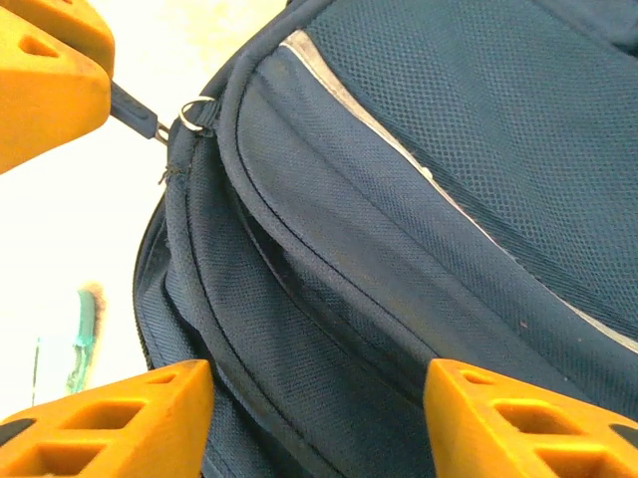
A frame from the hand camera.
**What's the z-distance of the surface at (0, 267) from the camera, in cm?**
27.0 cm

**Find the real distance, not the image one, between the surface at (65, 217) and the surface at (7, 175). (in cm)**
6.9 cm

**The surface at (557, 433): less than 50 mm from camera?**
nope

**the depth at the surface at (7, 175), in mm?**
293 mm

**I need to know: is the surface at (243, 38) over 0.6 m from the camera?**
nope

